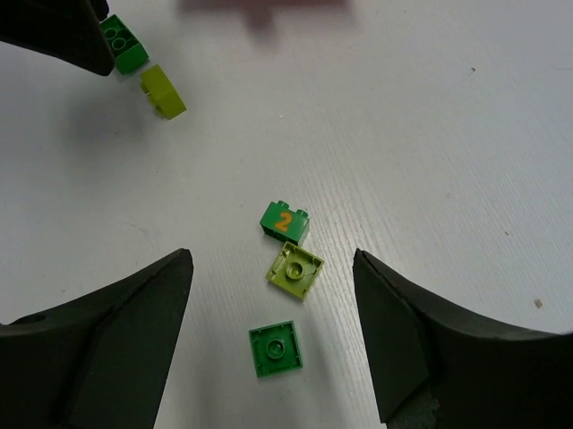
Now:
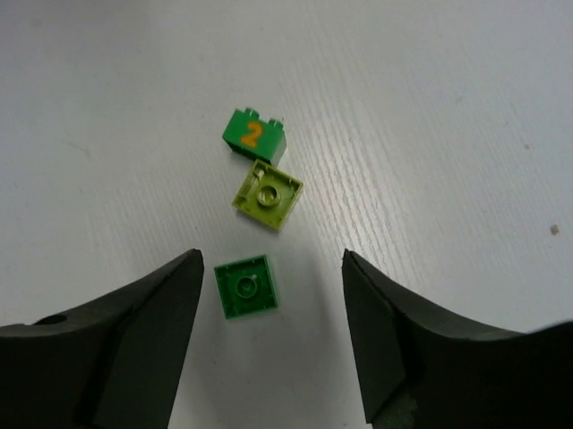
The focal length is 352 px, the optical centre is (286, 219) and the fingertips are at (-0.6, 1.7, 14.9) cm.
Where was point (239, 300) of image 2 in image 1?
[268, 361]
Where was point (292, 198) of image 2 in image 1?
[314, 273]
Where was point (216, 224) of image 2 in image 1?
[249, 294]
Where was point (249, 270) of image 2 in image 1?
[278, 334]
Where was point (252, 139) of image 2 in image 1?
[284, 225]
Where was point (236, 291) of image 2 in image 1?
[267, 352]
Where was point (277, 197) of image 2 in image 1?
[302, 272]
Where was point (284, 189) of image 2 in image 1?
[307, 265]
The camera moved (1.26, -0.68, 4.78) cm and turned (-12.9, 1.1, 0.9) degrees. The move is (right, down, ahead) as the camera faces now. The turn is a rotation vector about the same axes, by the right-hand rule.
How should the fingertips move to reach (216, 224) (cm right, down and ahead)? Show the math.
In image 1: (249, 294)
Lens distortion: small
Without the rotation = (249, 294) rotated by (12.9, -1.1, -0.9) degrees = (244, 214)
Disparity in x = 244 − 216 = 28 px
Pixels from centre = 244 − 286 = -42 px
Depth = (focal length × move right − pixels from centre × move ahead) / disparity = (352 × 1.26 − (-42) × 4.78) / 28 = (443.52 − (-200.76)) / 28 = 644.28 / 28 = 23.0 cm
Right of the camera = (x − centre x) × depth / focal length = (216 − 286) × 23.0 / 352 = -4.6 cm
Down from the camera = (y − centre y) × depth / focal length = (224 − 219) × 23.0 / 352 = 0.3 cm
From the fingertips = (right, down, depth) − fingertips = (-4.6, 0.3, 23.0) − (-0.6, 1.7, 14.9) = (-4.0, -1.4, 8.1) cm
Would closing now pinch that exact spot? no
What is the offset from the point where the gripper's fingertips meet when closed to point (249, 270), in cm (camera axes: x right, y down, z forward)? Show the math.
In image 1: (278, 334)
Lens distortion: small
Without the rotation = (278, 334) rotated by (12.9, -1.1, -0.9) degrees = (273, 251)
Disparity in x = 273 − 249 = 24 px
Pixels from centre = 273 − 286 = -13 px
Depth = (focal length × move right − pixels from centre × move ahead) / disparity = (352 × 1.26 − (-13) × 4.78) / 24 = (443.52 − (-62.14)) / 24 = 505.66 / 24 = 21.1 cm
Right of the camera = (x − centre x) × depth / focal length = (249 − 286) × 21.1 / 352 = -2.2 cm
Down from the camera = (y − centre y) × depth / focal length = (270 − 219) × 21.1 / 352 = 3.1 cm
From the fingertips = (right, down, depth) − fingertips = (-2.2, 3.1, 21.1) − (-0.6, 1.7, 14.9) = (-1.6, 1.4, 6.2) cm
Would closing now pinch that exact spot? no
